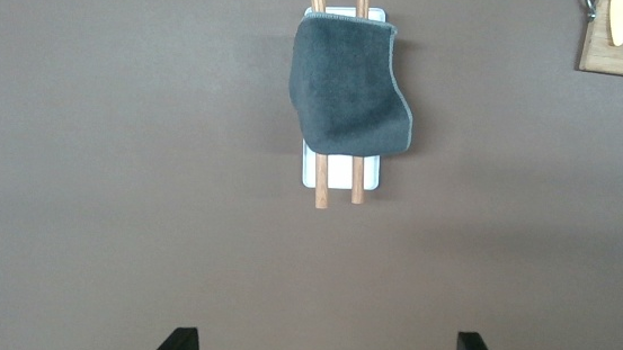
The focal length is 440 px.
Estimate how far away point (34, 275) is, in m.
0.662
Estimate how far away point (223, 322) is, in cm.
66.4
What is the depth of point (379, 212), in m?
0.624
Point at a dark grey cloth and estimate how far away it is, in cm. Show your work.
Position in the image: (354, 110)
Opposite edges: (350, 17), (350, 154)
Apparent size = 154 - 17 = 137 px
Real size ≈ 14.7 cm
Depth = focal length * real size / apparent size = 440 * 14.7 / 137 = 47.2 cm
